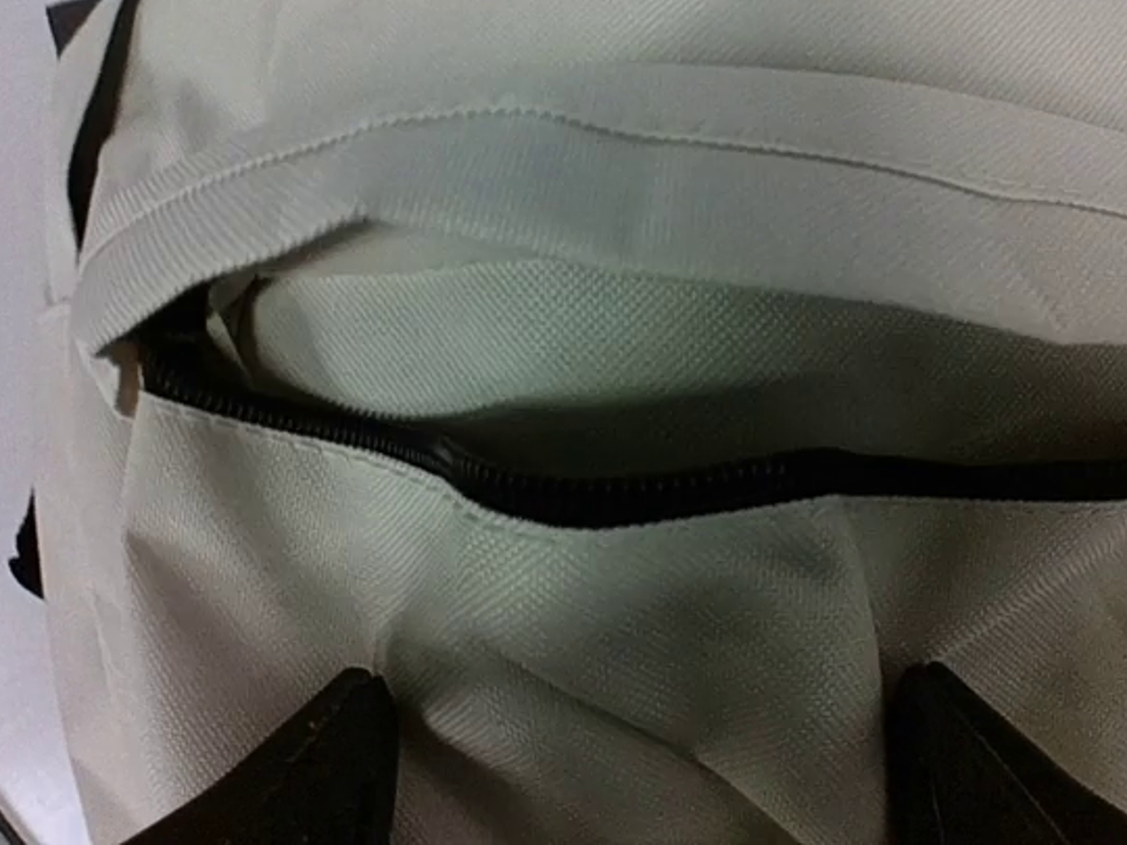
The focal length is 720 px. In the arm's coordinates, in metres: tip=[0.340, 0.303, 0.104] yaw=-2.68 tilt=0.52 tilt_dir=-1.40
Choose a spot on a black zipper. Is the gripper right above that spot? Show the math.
Black zipper: at (625, 480)
Where the gripper would land: (664, 705)
Error right in the picture ≈ -0.006 m
Error up in the picture ≈ 0.035 m
Picture right, in the arm's axes = (cos(yaw), sin(yaw)) = (cos(-2.68), sin(-2.68)) = (-0.895, -0.445)
Picture up, in the arm's axes = (-sin(yaw), cos(yaw)) = (0.445, -0.895)
Move = error right * picture right + error up * picture up = -0.006 * (-0.895, -0.445) + 0.035 * (0.445, -0.895) = (0.021, -0.029) m
Target = tip + move = (0.340, 0.303) + (0.021, -0.029) = (0.361, 0.274) m
Distance to move = sqrt(0.021^2 + (-0.029)^2) = 0.036 m
Lined up (within 0.02 m)? 0.036 >= 0.02, so no
